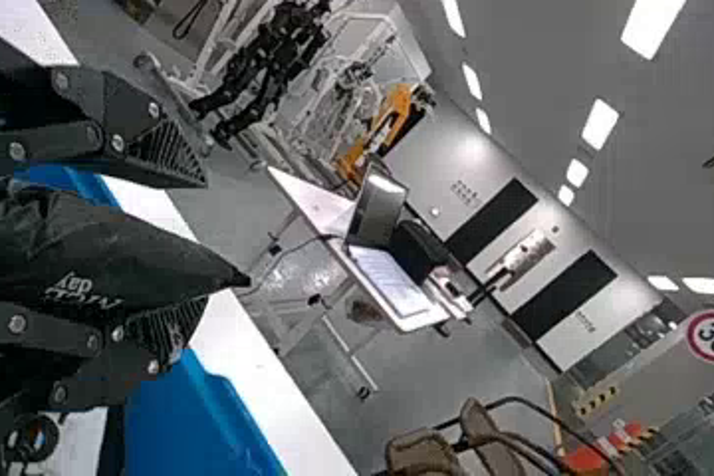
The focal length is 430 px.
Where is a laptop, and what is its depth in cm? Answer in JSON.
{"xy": [381, 199], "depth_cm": 126.8}
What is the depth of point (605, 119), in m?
4.425
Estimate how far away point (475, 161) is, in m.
8.656
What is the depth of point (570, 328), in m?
8.711
